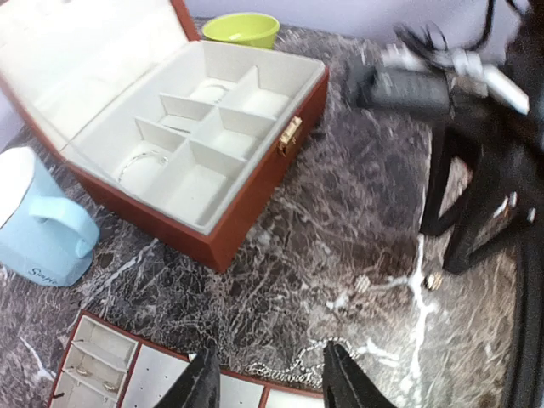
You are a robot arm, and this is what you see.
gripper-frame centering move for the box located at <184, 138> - left by 0.08 m, up by 0.04 m
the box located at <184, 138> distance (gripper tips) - 0.22 m
